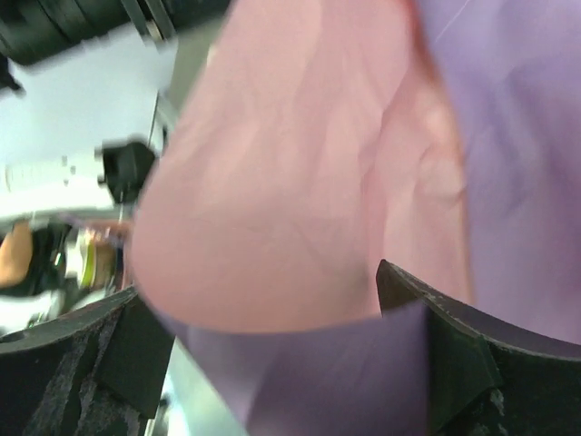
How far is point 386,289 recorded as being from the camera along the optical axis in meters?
0.138

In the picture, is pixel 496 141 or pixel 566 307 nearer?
pixel 566 307

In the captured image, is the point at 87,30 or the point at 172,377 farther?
the point at 172,377

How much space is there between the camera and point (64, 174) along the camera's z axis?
455 mm

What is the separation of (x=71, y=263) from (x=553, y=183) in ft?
4.976

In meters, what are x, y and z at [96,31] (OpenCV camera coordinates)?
(-0.156, -0.153, 0.284)

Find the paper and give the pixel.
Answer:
(300, 163)

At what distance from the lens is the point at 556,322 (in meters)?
0.207

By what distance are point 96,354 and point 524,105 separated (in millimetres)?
253

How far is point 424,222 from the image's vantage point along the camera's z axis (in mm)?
251

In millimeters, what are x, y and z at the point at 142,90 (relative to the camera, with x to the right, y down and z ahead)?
(-308, -272, 734)

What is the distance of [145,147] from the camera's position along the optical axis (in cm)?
50.2

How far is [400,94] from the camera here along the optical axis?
26.1 cm

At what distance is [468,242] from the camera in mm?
245

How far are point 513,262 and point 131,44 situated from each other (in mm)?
730

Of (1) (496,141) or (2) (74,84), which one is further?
(2) (74,84)

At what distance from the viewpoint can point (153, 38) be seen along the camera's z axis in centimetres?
28.2

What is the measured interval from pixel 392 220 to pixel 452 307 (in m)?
0.162
